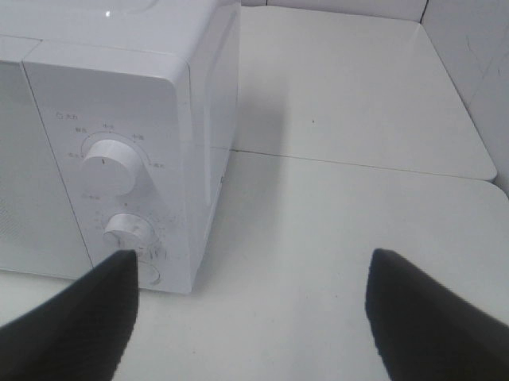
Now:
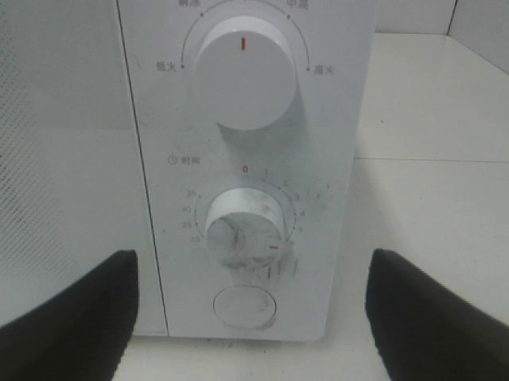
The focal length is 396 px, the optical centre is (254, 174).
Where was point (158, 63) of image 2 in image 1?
[69, 153]
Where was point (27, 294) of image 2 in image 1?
[11, 252]
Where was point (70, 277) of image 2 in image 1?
[35, 246]
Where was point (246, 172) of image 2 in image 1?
[127, 206]
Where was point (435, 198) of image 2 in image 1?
[321, 195]
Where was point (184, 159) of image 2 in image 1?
[91, 196]
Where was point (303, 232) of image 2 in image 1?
[166, 238]
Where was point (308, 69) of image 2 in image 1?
[150, 164]
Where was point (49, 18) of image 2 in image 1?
[9, 128]
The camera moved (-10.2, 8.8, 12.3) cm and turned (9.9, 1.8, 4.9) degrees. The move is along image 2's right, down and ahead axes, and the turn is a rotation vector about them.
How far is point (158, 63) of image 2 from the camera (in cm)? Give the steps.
In image 1: (69, 153)
Lens distortion: small
With the camera's turn undone = (69, 153) rotated by (-9.9, -1.8, -4.9) degrees = (54, 239)
Shift in y = 239 - 63 = 176 px
Pixels from centre = 239 - 174 = 65 px
Depth = (focal length * move down - pixels from centre * move ahead) / shift = (396 * 8.8 - 65 * 12.3) / 176 = (3484.8 - 799.5) / 176 = 2685.3 / 176 = 15.3 cm
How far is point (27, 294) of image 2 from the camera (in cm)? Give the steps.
In image 1: (11, 252)
Lens distortion: small
With the camera's turn undone = (11, 252) rotated by (-9.9, -1.8, -4.9) degrees = (-10, 352)
Shift in y = 352 - 294 = 58 px
Pixels from centre = 352 - 174 = 178 px
Depth = (focal length * move down - pixels from centre * move ahead) / shift = (396 * 8.8 - 178 * 12.3) / 58 = (3484.8 - 2189.4) / 58 = 1295.4 / 58 = 22.3 cm
